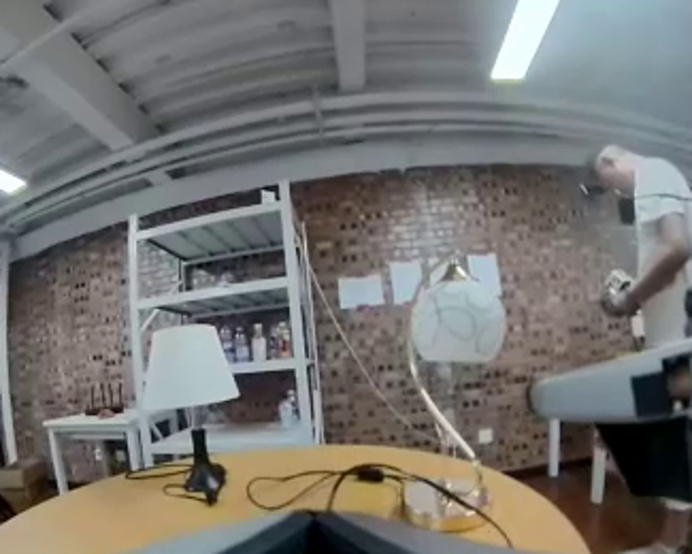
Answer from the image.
pixel 30,246 distance from lens:
2.19 meters
pixel 299,184 distance from lens:
2.28 meters
pixel 386,303 distance from lens:
2.08 meters
pixel 260,124 distance from lens:
2.07 meters
pixel 294,205 distance from lens:
2.24 meters
